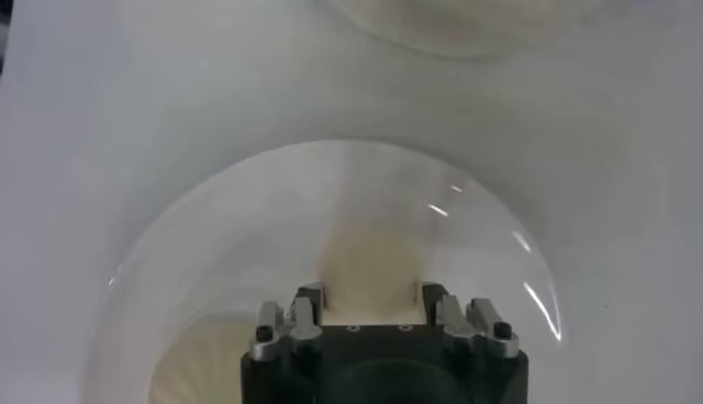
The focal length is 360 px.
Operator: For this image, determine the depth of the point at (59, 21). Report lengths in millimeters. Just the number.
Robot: 220
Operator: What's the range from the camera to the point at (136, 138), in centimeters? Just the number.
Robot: 22.8
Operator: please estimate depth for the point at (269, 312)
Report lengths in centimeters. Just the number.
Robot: 17.2
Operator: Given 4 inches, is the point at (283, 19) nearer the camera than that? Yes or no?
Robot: no
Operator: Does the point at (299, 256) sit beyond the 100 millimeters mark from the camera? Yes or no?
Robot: yes
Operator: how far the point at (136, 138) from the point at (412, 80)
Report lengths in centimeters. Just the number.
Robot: 18.5
